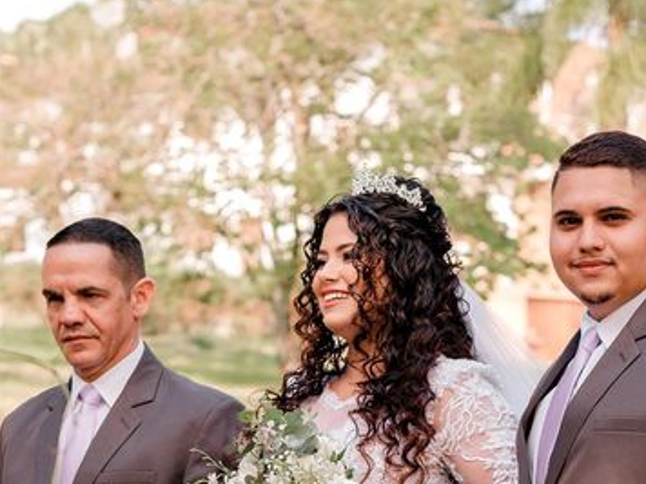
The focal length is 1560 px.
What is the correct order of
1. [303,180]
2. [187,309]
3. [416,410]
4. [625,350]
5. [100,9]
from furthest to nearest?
1. [187,309]
2. [100,9]
3. [303,180]
4. [416,410]
5. [625,350]

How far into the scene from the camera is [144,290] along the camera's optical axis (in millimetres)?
3816

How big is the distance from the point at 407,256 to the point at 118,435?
0.80 metres

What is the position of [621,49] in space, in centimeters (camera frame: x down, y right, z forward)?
(-328, 508, 2634)

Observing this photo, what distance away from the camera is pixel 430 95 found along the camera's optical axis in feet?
61.3

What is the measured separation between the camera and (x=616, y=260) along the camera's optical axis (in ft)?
9.90

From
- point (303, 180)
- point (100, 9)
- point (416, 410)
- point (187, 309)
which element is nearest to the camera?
point (416, 410)

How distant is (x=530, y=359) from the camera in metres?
4.39

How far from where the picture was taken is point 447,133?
62.1 feet

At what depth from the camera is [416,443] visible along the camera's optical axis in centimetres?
359

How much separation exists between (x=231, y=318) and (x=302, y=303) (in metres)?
26.4

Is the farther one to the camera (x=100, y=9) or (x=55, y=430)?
(x=100, y=9)

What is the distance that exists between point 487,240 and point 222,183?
3367 millimetres

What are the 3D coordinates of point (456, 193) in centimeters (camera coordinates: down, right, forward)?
(-58, 159, 1850)

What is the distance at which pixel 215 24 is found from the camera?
62.5ft

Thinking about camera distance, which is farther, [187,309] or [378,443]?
[187,309]

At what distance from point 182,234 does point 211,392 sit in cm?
1564

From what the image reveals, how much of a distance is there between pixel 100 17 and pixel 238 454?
71.2 feet

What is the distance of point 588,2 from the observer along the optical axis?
26299mm

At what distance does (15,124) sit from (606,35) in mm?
10538

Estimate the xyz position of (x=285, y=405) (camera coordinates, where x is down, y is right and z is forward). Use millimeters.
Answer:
(405, -92, 3870)

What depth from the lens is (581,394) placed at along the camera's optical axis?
298cm
